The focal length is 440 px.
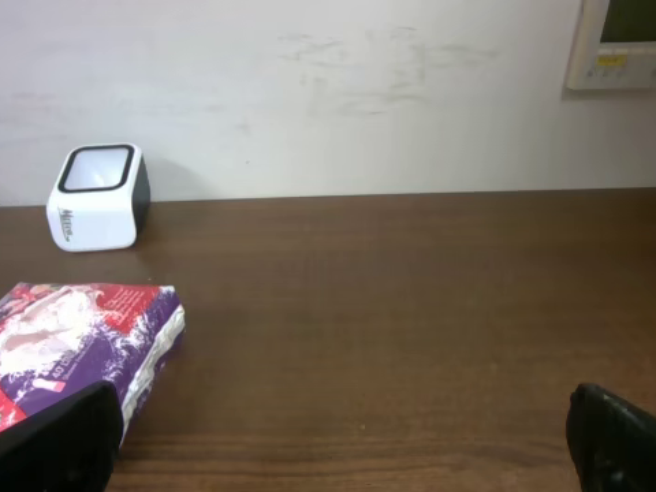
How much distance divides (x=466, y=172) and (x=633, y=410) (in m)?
0.580

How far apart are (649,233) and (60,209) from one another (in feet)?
2.216

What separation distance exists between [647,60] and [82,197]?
70.2 centimetres

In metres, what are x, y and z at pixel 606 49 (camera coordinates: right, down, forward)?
(0.350, -0.246, 0.542)

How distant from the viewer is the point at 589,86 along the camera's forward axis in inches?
22.17

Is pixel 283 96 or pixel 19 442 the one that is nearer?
pixel 19 442

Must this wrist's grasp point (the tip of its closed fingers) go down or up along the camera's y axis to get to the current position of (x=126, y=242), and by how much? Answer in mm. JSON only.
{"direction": "up", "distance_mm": 38}

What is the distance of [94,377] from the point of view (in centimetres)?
26.9

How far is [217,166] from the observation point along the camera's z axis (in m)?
0.609

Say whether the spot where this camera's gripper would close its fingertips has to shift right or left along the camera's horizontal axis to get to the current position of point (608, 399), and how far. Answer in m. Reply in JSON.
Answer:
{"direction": "right", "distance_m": 0.050}

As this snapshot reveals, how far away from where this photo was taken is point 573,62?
550 millimetres

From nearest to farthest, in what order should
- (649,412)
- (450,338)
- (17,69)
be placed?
(649,412) < (450,338) < (17,69)

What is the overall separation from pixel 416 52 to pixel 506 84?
0.416 ft

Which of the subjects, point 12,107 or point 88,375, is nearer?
point 88,375

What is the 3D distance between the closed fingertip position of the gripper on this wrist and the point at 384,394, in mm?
235

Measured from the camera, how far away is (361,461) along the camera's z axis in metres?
0.270

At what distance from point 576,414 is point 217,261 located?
43.0 cm

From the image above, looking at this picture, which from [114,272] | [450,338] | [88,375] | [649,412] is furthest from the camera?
[114,272]

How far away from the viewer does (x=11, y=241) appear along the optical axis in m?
0.535

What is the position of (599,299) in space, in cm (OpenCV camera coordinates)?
(25.3, 5.0, 40.4)

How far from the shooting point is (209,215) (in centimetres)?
58.8

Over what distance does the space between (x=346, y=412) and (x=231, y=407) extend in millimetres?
80

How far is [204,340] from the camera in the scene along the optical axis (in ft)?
1.214

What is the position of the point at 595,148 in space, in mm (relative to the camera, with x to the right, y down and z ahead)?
(377, -138, 610)

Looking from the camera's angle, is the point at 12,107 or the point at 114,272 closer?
the point at 114,272

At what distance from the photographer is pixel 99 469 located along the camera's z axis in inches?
3.50

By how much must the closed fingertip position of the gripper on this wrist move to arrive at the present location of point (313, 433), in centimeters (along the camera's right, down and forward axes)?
(-1.1, 8.8, 19.4)
